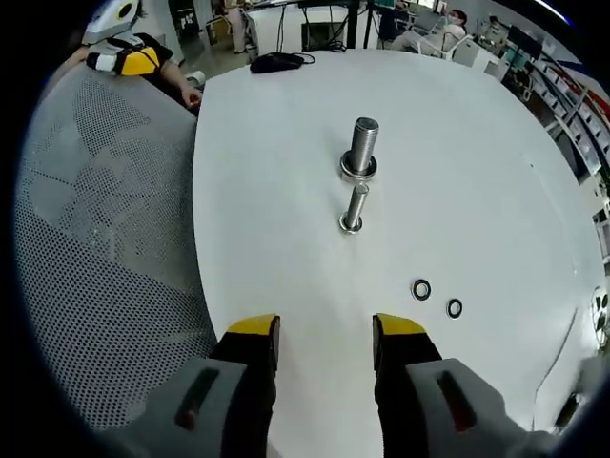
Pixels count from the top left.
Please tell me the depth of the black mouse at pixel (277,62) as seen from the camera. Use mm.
The depth is 297 mm.
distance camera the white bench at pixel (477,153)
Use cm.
22.1 cm from the camera.
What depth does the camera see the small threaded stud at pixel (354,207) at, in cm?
About 14.1 cm from the camera.
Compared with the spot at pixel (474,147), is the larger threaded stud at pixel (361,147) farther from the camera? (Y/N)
N.
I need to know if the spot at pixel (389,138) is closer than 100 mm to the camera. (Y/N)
N.
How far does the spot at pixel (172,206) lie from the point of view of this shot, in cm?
20.2 cm.
